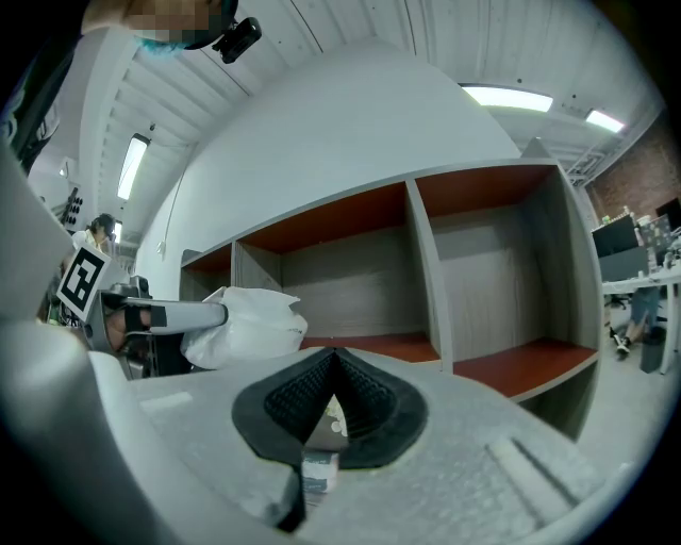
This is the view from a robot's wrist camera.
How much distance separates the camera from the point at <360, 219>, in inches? Maybe 10.4 inches.
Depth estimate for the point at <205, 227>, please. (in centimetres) Maybe 57.1 centimetres.
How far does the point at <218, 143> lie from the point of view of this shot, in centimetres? 74.0 centimetres, roughly.
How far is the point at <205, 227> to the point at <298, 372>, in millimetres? 798 millimetres or so.
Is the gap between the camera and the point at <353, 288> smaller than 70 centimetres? Yes
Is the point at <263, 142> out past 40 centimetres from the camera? Yes
